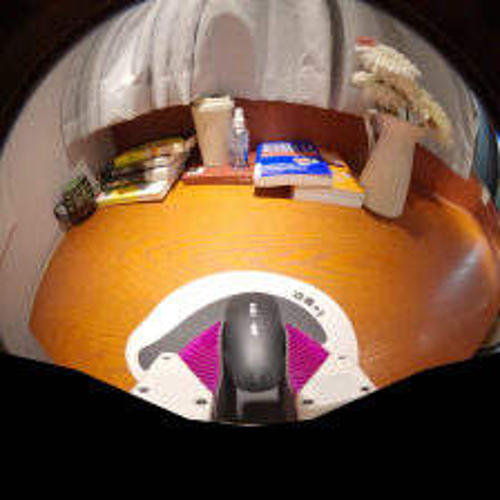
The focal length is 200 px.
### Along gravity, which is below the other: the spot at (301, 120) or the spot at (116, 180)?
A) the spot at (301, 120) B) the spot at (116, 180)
B

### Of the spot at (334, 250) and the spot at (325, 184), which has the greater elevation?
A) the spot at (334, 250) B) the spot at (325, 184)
B

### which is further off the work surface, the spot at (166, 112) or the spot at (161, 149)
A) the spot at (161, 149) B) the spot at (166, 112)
B

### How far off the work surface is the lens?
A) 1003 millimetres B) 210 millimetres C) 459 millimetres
B

